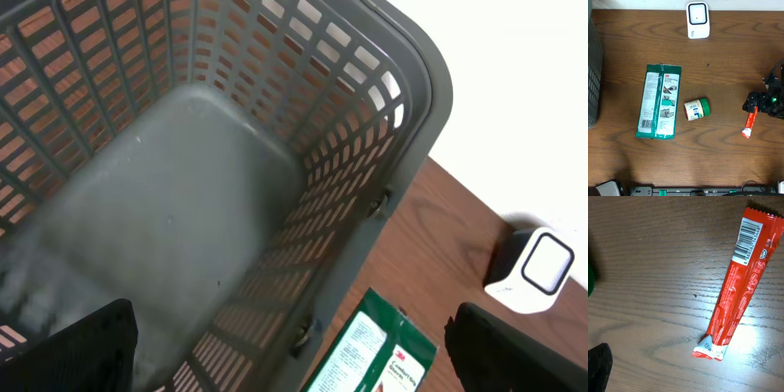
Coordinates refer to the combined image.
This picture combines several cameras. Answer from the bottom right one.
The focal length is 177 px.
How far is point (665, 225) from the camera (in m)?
0.163
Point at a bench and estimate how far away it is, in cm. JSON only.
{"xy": [634, 316], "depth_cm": 22.0}
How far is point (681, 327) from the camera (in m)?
0.201
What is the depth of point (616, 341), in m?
0.250
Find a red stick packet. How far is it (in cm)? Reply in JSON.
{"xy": [743, 289], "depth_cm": 15.0}
